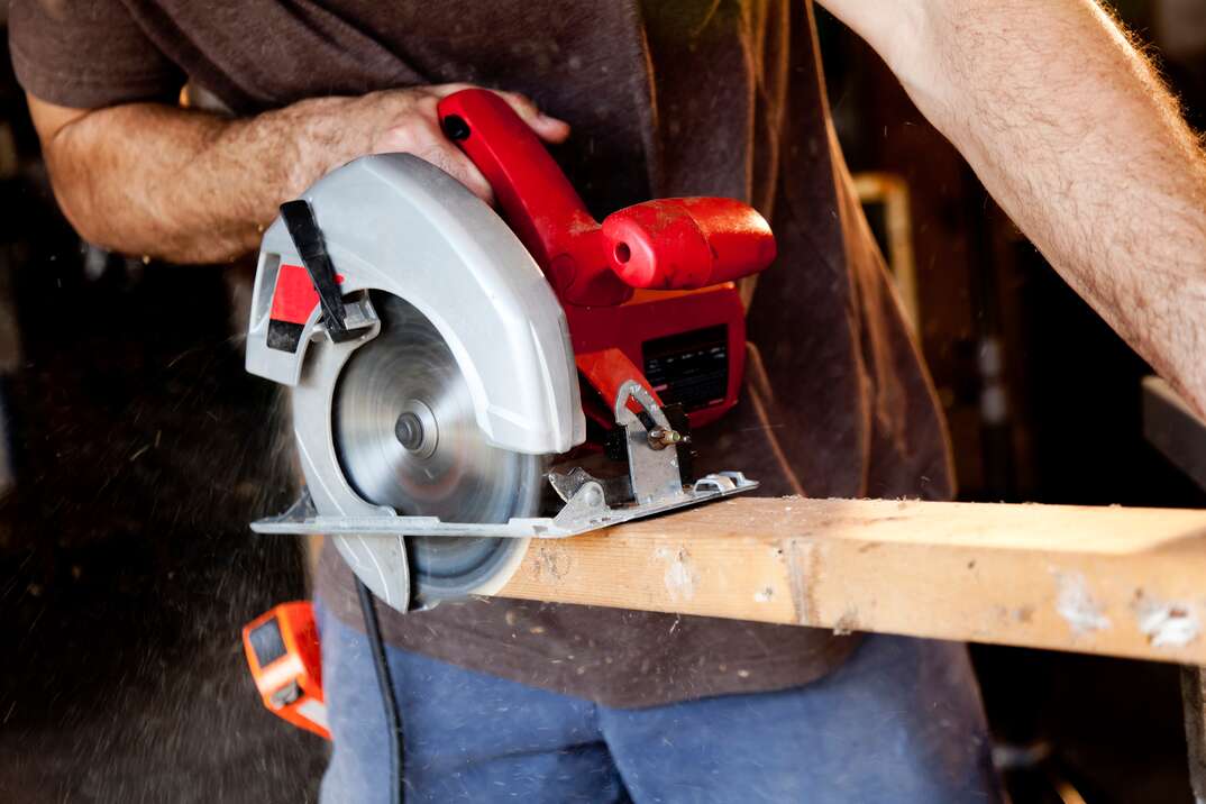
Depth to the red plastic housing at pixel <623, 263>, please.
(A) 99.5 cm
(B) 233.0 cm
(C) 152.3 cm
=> (A) 99.5 cm
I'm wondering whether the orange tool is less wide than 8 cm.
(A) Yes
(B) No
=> (A) Yes
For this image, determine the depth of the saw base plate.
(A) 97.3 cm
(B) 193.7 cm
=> (A) 97.3 cm
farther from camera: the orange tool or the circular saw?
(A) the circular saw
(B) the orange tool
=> (B) the orange tool
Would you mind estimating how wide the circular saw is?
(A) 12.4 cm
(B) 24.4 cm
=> (B) 24.4 cm
